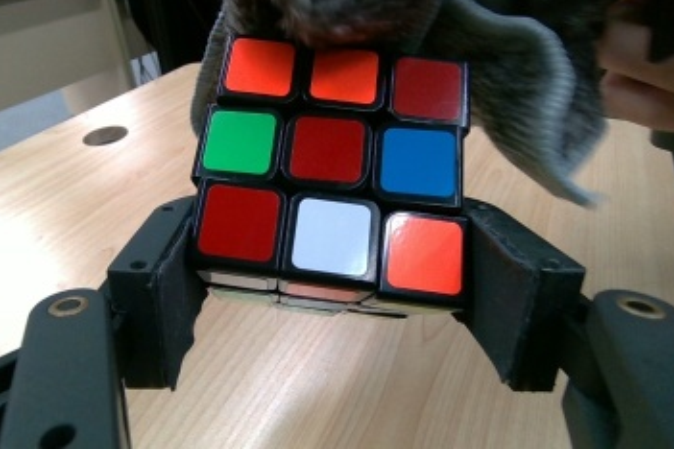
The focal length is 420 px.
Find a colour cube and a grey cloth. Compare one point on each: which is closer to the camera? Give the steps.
Colour cube: at (329, 223), depth ≈ 8.8 cm
Grey cloth: at (521, 31), depth ≈ 11.2 cm
Depths: 8.8 < 11.2
Closer: colour cube
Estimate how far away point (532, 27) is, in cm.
11.2
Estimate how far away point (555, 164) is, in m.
0.123
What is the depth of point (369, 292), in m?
0.085
